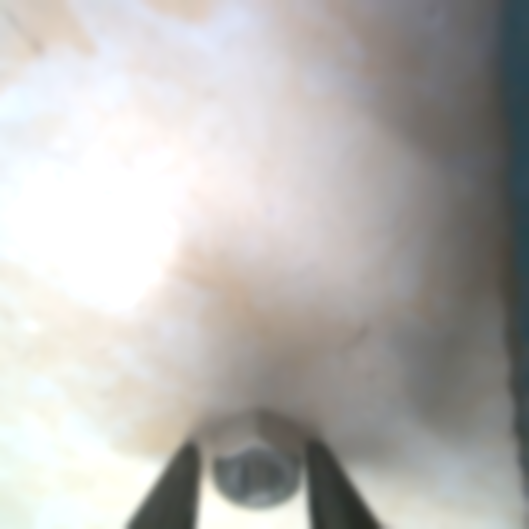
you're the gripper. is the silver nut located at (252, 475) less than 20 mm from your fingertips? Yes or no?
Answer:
yes
